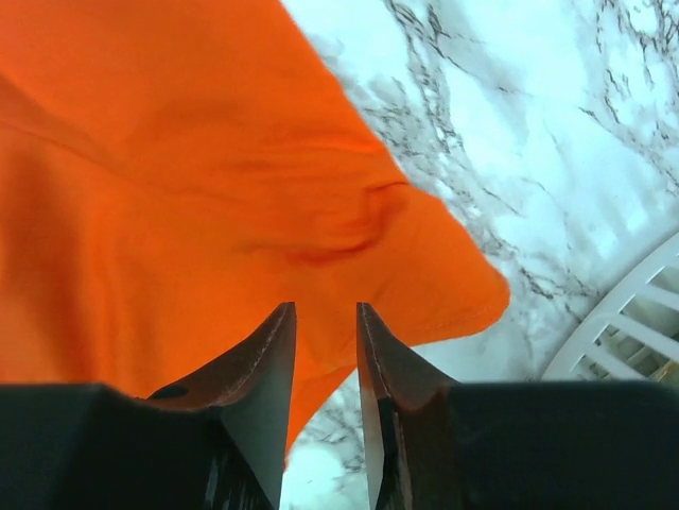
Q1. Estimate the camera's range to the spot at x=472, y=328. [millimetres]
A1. I'd say 209 mm.

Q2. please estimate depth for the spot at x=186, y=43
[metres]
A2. Somewhere near 0.190 m.

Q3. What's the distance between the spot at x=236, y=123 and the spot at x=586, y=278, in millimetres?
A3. Approximately 222 mm.

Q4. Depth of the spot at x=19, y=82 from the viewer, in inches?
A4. It's 7.5 in away.

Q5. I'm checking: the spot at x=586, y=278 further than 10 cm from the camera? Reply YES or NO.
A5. YES

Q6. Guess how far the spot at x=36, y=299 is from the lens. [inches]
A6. Depth: 8.2 in.

